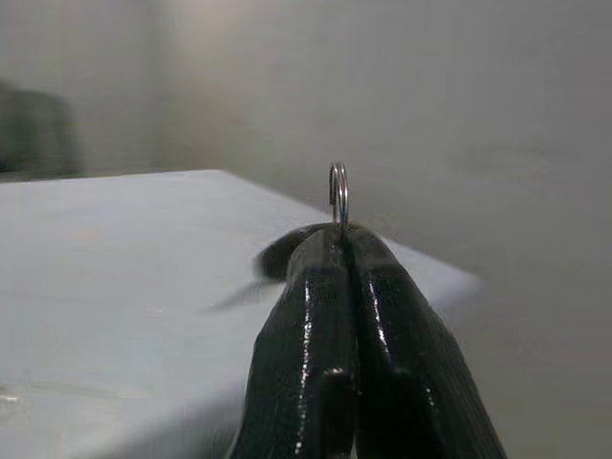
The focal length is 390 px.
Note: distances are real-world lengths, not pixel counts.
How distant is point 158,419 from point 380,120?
65.6cm

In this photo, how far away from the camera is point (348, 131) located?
2.670ft

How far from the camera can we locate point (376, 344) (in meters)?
0.061

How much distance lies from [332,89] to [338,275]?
814mm

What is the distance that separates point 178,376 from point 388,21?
28.22 inches

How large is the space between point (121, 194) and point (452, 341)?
2.785 ft

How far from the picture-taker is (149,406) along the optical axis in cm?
28.4

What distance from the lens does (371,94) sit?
2.524ft

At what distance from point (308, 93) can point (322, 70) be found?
0.213 feet

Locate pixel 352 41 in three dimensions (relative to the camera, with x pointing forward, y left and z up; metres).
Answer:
(0.775, -0.094, 0.372)

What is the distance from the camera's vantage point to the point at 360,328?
0.065 m

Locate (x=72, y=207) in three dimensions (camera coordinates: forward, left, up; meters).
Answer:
(0.752, 0.452, 0.039)

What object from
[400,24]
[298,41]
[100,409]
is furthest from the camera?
[298,41]

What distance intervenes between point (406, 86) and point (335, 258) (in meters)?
0.748

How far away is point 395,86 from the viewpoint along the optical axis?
2.461 ft

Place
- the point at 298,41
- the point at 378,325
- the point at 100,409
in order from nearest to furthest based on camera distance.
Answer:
the point at 378,325 < the point at 100,409 < the point at 298,41

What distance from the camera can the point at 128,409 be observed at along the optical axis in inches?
11.05

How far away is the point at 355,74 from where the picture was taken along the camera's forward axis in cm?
78.2

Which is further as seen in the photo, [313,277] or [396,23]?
[396,23]

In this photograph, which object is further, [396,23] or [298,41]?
[298,41]

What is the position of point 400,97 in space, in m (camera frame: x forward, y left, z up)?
(0.752, -0.184, 0.252)

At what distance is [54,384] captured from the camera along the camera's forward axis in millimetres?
297

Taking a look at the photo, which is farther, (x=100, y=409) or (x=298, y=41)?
(x=298, y=41)
